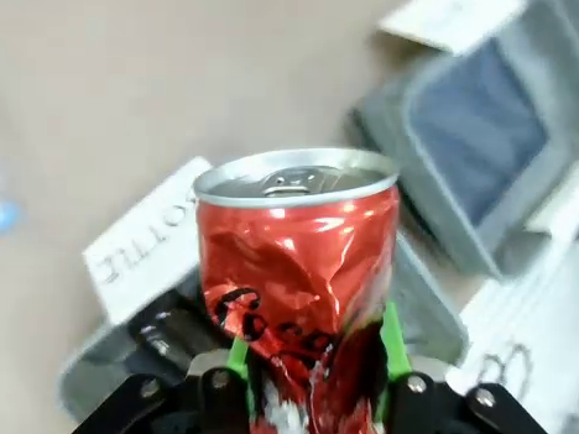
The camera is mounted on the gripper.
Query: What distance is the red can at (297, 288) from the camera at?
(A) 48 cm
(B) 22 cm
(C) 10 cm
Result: C
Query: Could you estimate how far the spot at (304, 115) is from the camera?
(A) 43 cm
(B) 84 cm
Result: A
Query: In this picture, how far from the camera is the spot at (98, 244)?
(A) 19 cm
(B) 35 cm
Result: B
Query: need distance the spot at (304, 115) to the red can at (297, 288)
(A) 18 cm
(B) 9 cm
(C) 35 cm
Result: C
